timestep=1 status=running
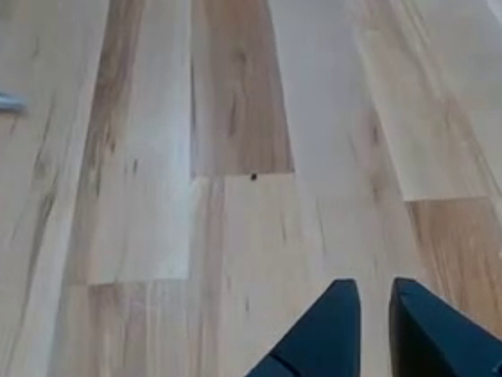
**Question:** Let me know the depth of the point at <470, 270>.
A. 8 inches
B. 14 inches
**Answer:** A. 8 inches

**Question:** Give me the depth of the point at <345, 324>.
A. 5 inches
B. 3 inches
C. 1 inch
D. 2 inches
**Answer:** B. 3 inches

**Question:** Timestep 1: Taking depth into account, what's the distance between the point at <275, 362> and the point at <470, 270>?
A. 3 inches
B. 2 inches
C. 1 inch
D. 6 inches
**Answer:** D. 6 inches

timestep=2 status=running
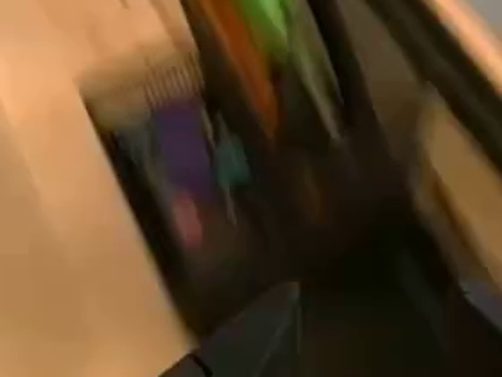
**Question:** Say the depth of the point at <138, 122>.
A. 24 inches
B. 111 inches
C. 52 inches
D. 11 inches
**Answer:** D. 11 inches

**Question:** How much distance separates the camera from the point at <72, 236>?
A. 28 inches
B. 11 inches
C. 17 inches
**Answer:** B. 11 inches

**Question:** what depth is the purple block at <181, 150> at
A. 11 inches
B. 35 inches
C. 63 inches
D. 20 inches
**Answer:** A. 11 inches

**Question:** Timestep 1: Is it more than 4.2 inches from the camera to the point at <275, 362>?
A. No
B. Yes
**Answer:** A. No

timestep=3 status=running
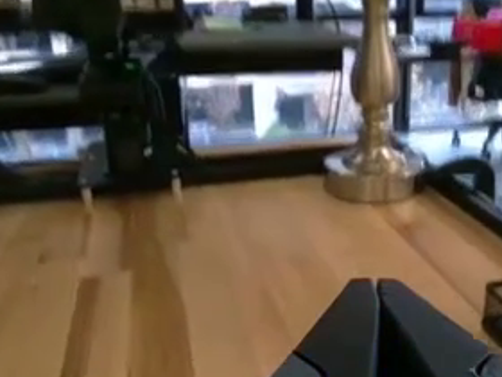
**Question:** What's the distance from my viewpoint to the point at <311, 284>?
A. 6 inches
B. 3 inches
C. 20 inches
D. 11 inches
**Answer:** C. 20 inches

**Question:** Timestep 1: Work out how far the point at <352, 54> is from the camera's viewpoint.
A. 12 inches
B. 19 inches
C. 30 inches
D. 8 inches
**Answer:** A. 12 inches

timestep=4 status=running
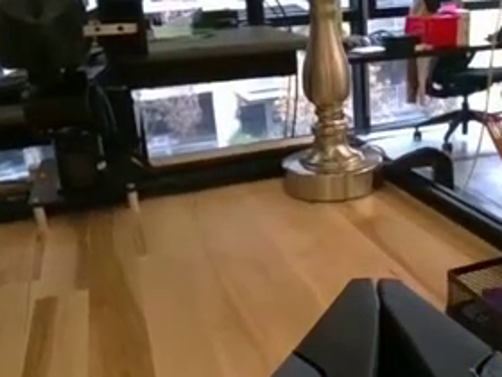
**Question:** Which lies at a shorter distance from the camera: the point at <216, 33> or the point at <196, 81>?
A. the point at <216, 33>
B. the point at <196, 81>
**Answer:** B. the point at <196, 81>

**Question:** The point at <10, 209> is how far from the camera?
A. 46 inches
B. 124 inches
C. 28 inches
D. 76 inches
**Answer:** C. 28 inches

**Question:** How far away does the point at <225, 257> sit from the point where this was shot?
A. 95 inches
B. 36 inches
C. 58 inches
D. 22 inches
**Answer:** D. 22 inches

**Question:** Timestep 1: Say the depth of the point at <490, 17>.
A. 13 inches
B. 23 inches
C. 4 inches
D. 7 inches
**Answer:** A. 13 inches

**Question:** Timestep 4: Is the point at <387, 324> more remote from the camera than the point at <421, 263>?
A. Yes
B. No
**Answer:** B. No

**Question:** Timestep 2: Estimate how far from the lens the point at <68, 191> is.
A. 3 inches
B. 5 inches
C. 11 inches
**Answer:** C. 11 inches

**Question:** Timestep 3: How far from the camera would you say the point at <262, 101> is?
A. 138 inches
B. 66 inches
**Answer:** A. 138 inches

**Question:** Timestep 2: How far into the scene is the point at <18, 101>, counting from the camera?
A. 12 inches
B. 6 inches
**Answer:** A. 12 inches

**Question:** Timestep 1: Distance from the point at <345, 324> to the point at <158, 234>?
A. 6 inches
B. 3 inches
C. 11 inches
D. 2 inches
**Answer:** A. 6 inches

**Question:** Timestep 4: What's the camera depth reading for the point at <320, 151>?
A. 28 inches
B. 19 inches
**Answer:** A. 28 inches

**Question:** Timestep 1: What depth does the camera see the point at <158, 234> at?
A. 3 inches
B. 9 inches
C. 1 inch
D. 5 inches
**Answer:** B. 9 inches

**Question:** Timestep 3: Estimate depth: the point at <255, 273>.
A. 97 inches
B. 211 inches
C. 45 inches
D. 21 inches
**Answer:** D. 21 inches

